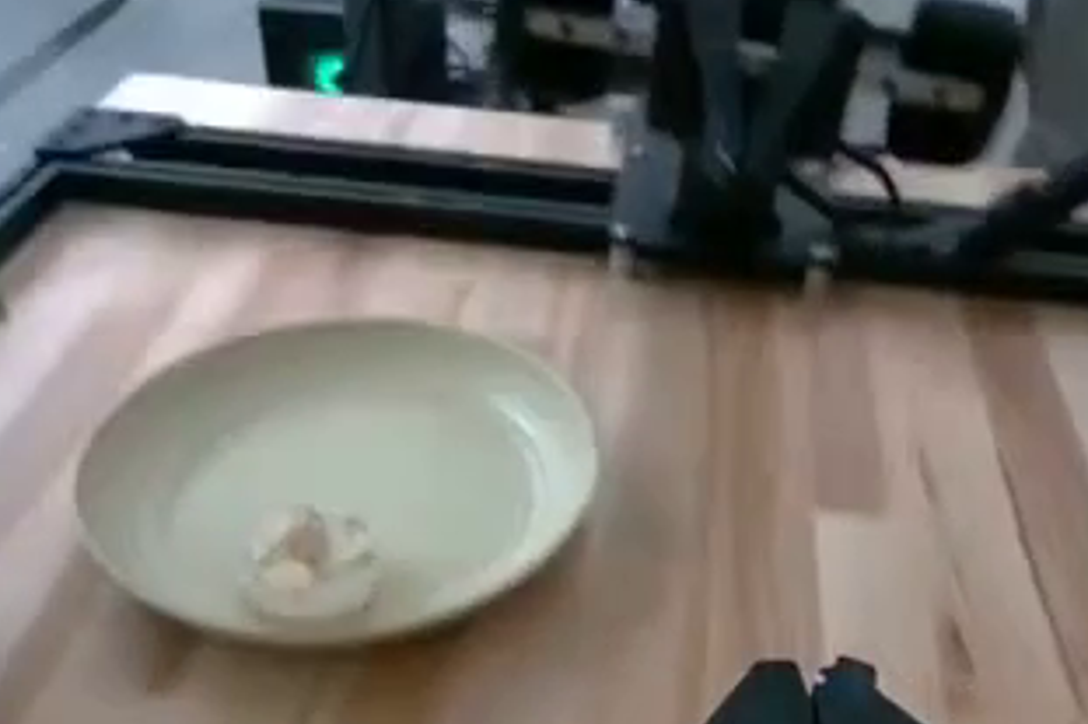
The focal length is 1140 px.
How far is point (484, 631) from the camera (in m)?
0.438
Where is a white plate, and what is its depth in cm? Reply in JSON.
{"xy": [400, 424], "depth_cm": 52.4}
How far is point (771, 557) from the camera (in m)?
0.490
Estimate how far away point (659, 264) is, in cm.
68.5
